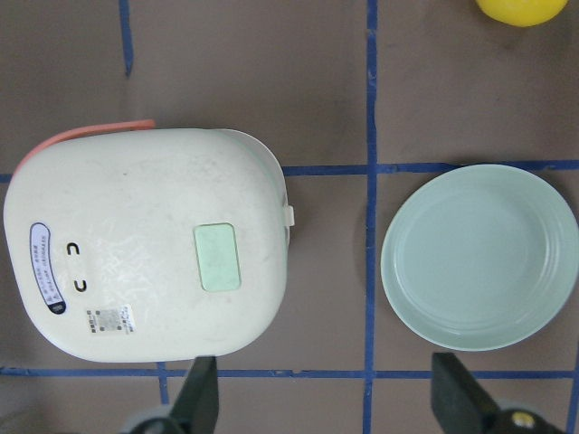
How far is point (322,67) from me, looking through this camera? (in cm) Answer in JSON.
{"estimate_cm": 41.4}
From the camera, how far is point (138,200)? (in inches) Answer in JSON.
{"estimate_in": 10.3}
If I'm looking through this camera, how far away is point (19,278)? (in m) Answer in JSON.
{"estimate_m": 0.277}
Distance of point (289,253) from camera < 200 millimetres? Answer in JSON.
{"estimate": false}
